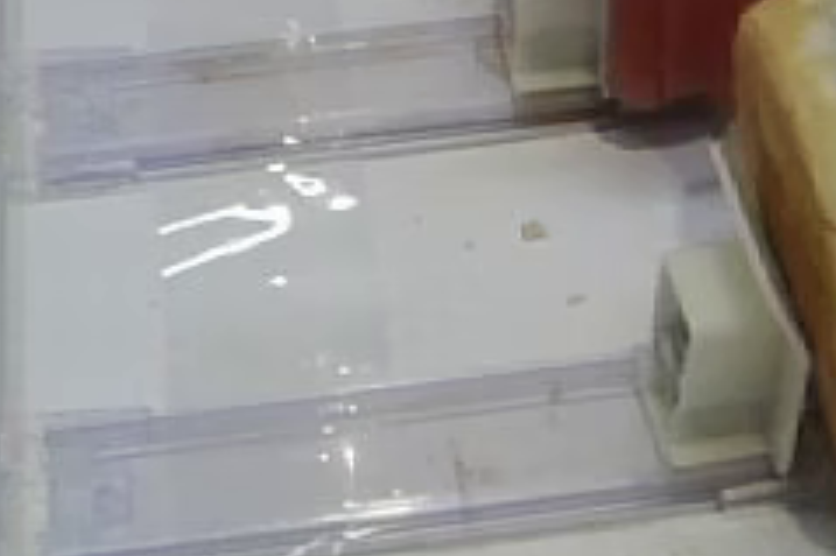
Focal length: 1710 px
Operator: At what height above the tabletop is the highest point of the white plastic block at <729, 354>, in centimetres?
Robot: It reaches 4.8 cm.
